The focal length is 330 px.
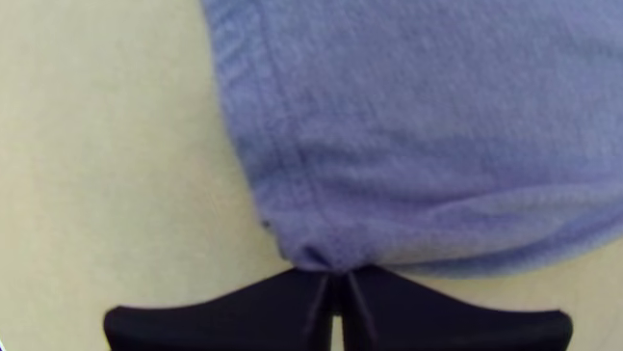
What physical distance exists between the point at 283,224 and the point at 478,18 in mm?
113

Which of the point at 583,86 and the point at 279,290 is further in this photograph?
the point at 583,86

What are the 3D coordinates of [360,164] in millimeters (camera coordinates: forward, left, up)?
(117, -17, 4)

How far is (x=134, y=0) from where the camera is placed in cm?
11.9

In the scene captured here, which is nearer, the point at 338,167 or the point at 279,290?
the point at 279,290

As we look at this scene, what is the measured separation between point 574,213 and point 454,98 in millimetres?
83

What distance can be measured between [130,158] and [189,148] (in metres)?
0.028

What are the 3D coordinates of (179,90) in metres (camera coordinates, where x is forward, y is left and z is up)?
(0.122, 0.053, 0.034)

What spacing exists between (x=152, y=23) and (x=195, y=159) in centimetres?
6.3

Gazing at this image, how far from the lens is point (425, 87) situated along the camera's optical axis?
116mm

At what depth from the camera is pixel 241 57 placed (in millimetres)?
118

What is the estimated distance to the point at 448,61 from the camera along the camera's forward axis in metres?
0.115

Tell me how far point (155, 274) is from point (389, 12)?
144mm

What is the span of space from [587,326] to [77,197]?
278mm

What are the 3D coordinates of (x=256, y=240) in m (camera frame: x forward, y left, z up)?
(0.126, 0.021, -0.025)

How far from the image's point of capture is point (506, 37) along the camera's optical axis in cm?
11.3

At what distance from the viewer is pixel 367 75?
116 mm

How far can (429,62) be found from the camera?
0.116m

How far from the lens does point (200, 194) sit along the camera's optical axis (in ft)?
0.410

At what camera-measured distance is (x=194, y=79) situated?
12.1 cm
